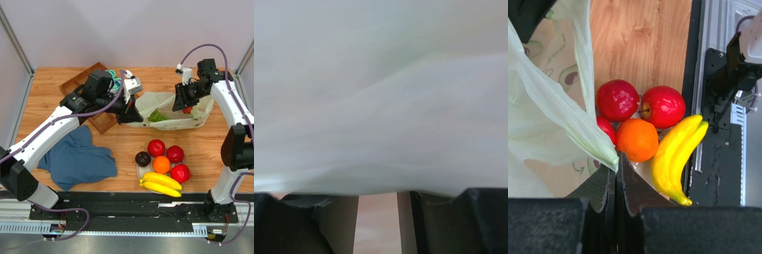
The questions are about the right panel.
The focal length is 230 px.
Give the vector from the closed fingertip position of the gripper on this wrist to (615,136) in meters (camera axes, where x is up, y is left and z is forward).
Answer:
(0.005, 0.021, 0.233)

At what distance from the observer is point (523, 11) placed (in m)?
0.236

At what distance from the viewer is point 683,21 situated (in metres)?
0.580

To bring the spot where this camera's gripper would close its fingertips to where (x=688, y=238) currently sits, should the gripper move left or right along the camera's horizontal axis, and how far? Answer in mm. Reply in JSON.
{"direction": "right", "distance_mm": 19}

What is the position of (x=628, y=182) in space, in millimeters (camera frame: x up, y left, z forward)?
(-23, 3, 95)

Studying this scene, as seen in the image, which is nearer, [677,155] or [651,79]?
[677,155]

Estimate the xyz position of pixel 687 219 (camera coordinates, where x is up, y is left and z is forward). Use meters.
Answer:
(-0.013, -0.007, 0.033)

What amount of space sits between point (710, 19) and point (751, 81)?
266 mm

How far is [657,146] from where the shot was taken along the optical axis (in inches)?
15.67

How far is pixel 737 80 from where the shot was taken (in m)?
0.444

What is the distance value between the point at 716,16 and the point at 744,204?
47.1 cm

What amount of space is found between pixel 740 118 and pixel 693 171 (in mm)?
184

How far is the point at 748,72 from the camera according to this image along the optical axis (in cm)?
42.4

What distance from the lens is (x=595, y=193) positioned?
82mm

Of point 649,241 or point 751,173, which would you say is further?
point 751,173

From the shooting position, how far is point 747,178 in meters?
0.506

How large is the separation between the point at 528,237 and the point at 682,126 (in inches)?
15.76

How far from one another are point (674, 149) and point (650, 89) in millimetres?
115

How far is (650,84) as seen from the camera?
498 millimetres

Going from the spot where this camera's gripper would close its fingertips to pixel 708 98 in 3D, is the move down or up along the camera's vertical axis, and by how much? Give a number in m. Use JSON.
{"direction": "up", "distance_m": 0.084}

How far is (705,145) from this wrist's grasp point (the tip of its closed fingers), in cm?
38.4

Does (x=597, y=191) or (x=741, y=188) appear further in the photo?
(x=741, y=188)

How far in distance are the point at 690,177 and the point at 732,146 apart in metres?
0.127

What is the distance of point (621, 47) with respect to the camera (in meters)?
0.501

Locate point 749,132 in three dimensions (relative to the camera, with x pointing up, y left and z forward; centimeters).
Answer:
(-1.3, -26.0, 54.3)

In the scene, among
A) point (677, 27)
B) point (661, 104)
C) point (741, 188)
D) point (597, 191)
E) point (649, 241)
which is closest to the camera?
point (649, 241)

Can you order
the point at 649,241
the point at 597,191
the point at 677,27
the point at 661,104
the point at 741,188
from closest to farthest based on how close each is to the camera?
the point at 649,241
the point at 597,191
the point at 661,104
the point at 741,188
the point at 677,27
